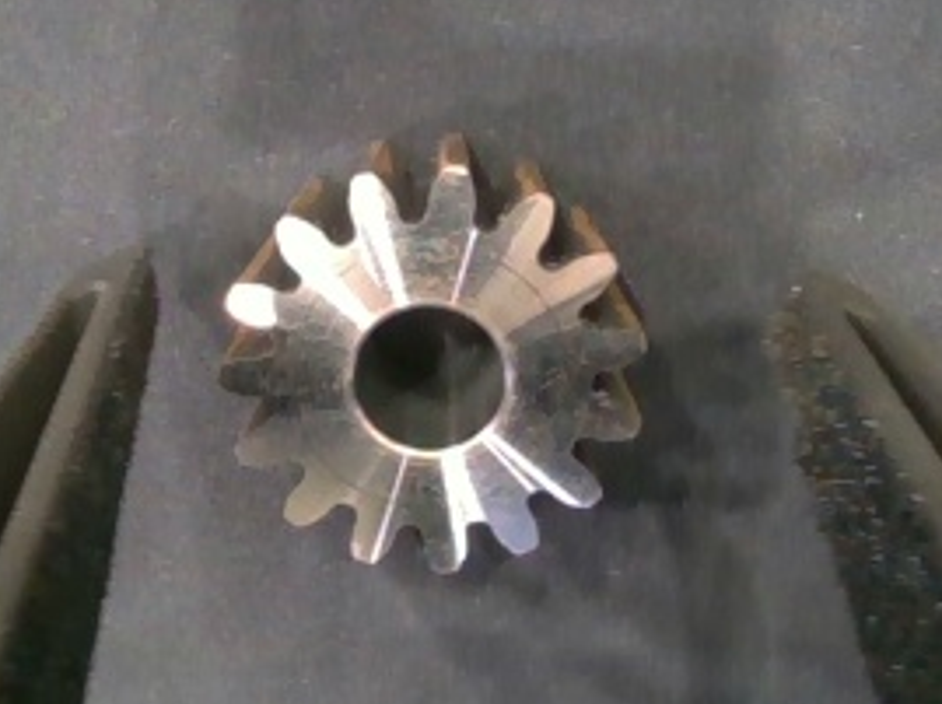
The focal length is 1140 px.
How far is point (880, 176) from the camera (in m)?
0.12
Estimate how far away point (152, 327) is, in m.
0.12
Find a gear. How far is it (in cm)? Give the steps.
Position in the image: (432, 348)
Edges: (289, 465), (597, 234)
Size in the image = sqrt((597 - 289)^2 + (465 - 234)^2) = 385 px
Physical size: about 3.9 cm
Distance from the camera = focal length * physical size / size in the image = 1140 * 3.9 / 385 = 11.5 cm
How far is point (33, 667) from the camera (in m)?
0.08
